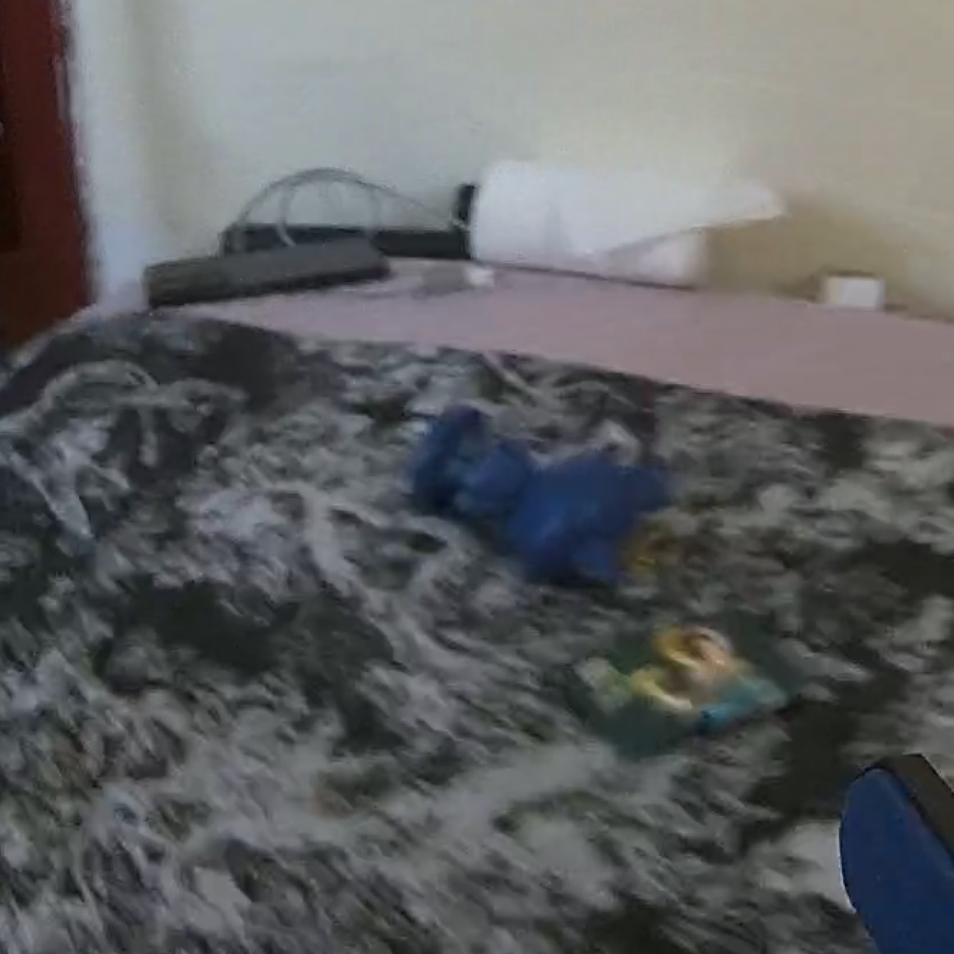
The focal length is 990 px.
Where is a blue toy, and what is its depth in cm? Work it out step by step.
Position in the image: (564, 517)
Opposite edges: (412, 460), (628, 535)
Size in the image = sqrt((628 - 412)**2 + (535 - 460)**2) = 229 px
True size ~ 9.7 cm
Depth = focal length * true size / size in the image = 990 * 9.7 / 229 = 41.9 cm
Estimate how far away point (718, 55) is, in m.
0.651
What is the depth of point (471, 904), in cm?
26.7
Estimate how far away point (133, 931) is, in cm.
25.9
